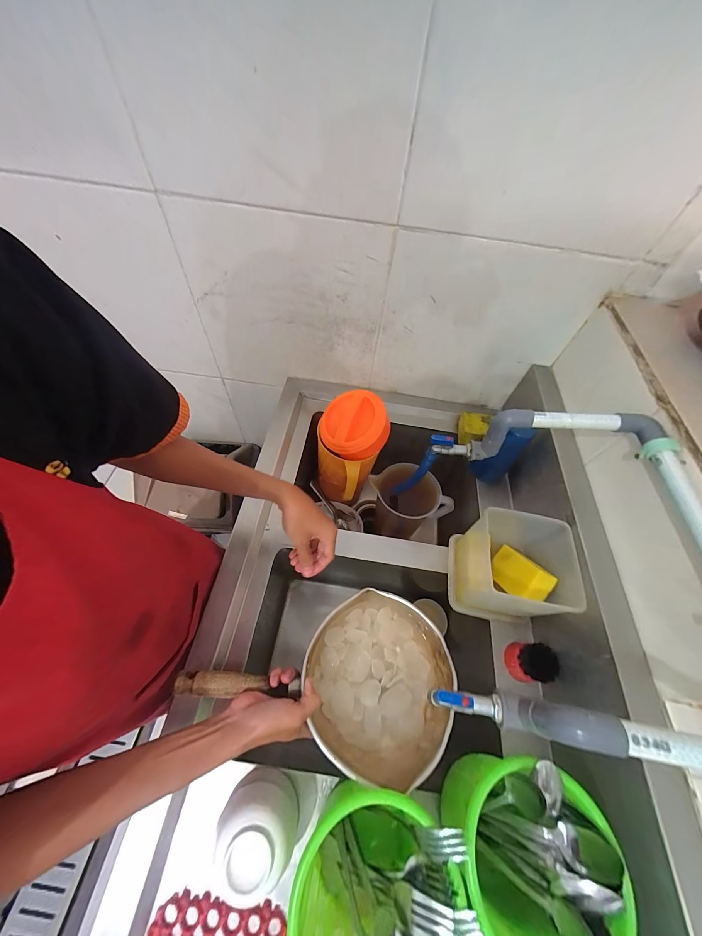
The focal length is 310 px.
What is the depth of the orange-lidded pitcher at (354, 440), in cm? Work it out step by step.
Opposite edges: (376, 394), (325, 496)
Physical size across the view ≈ 26.8 cm
Size in the image = √((376 - 325)² + (496 - 394)²) = 114 px
Distance from the camera = focal length · physical size / size in the image = 310 · 26.8 / 114 = 72.9 cm
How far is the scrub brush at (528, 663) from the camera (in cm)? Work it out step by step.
Opposite edges: (504, 663), (560, 663)
Physical size across the view ≈ 8.7 cm
Size in the image = 560 - 504 = 56 px
Distance from the camera = focal length · physical size / size in the image = 310 · 8.7 / 56 = 48.2 cm
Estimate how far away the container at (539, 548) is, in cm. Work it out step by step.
Opposite edges: (447, 564), (580, 564)
Physical size across the view ≈ 22.3 cm
Size in the image = 580 - 447 = 133 px
Distance from the camera = focal length · physical size / size in the image = 310 · 22.3 / 133 = 52.0 cm
